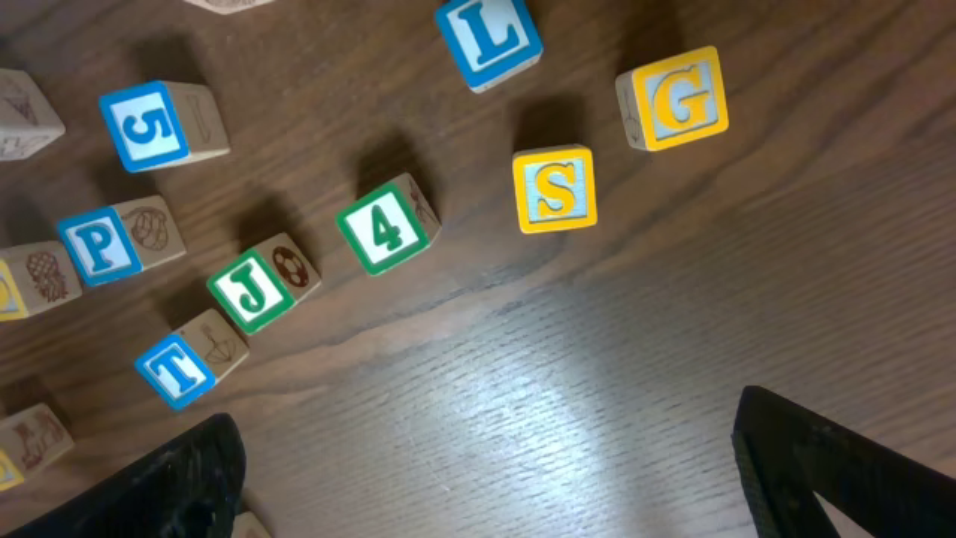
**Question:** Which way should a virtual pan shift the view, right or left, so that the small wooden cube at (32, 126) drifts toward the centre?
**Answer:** left

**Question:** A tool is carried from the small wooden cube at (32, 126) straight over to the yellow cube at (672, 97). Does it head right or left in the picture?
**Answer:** right

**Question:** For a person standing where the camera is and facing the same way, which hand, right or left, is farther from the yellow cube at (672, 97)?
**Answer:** left

